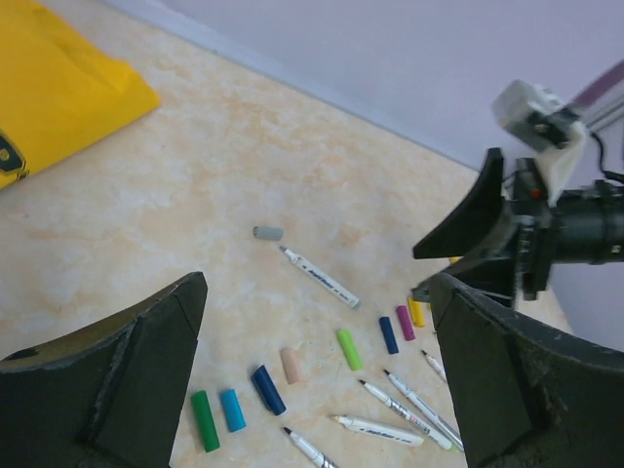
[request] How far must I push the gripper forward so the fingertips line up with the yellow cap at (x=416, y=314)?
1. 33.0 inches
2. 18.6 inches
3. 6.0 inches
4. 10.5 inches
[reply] 3
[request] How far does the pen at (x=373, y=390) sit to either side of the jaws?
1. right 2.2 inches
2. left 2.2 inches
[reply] 1
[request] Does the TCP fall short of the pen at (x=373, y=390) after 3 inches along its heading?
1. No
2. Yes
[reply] 1
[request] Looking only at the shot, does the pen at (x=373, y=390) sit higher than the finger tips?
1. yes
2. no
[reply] 2
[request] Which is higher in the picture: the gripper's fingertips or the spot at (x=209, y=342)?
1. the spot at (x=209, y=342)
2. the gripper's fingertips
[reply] 2
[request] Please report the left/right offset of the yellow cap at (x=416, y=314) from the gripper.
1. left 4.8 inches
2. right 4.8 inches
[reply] 2
